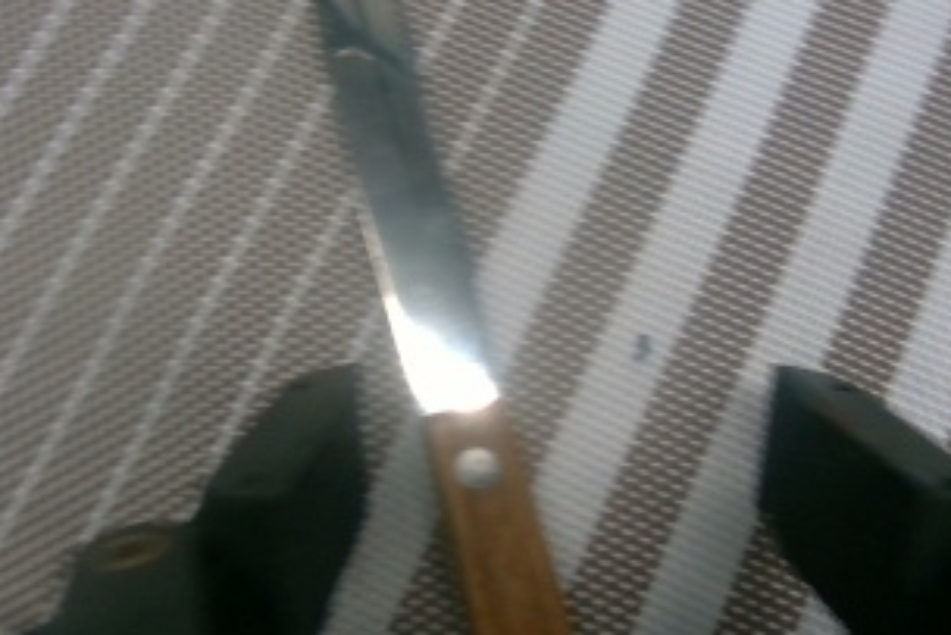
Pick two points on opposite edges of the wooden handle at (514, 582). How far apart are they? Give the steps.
Actual span ≈ 1.1 cm
Edge pixels: (465, 597), (552, 571)
Span in pixels = √((552 − 465)² + (597 − 571)²) = 91 px
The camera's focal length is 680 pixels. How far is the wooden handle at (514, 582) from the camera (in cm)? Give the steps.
Depth = focal length × actual span / span in pixels = 680 × 1.1 / 91 = 8.2 cm
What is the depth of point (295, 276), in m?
0.112
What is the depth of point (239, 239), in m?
0.113
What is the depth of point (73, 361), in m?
0.110
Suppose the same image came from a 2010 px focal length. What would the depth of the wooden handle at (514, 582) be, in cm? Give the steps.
Depth = focal length × actual span / span in pixels = 2010 × 1.1 / 91 = 24.3 cm
